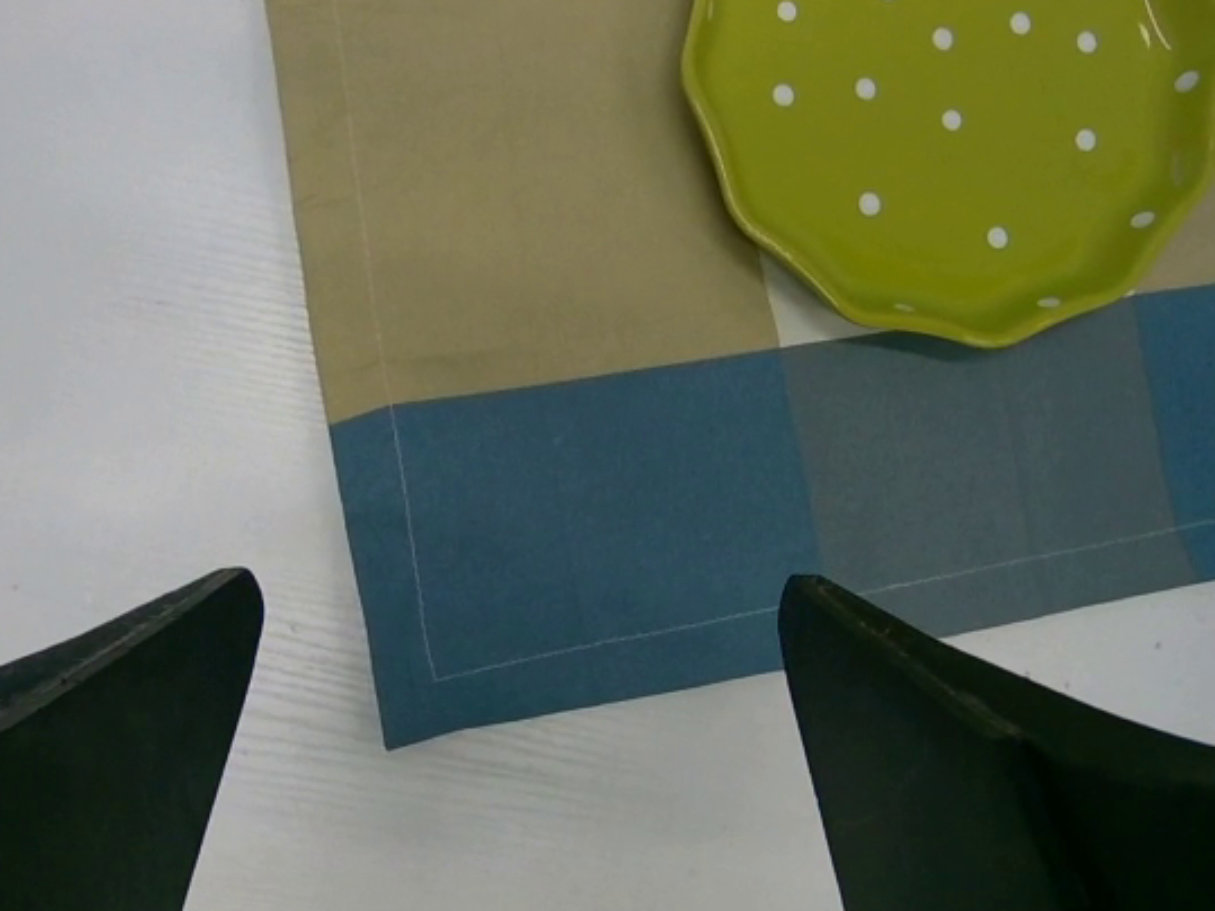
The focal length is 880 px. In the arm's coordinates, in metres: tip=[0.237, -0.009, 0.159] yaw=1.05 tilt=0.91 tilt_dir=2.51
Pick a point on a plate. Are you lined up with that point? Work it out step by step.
Plate: at (959, 127)
Spot straight below the gripper: (474, 550)
Error right in the image ≈ 0.167 m
Error up in the image ≈ 0.147 m
Image right, in the arm's axes = (cos(yaw), sin(yaw)) = (cos(1.05), sin(1.05)) = (0.498, 0.867)
Image up, in the arm's axes = (-sin(yaw), cos(yaw)) = (-0.867, 0.498)
Move = error right × image right + error up × image up = 0.167 × (0.498, 0.867) + 0.147 × (-0.867, 0.498) = (-0.044, 0.218) m
Goal = tip + move = (0.237, -0.009) + (-0.044, 0.218) = (0.193, 0.209) m
Length of the move = √((-0.044)² + 0.218²) = 0.222 m
Lined up (within 0.02 m)? 0.222 ≥ 0.02, so no
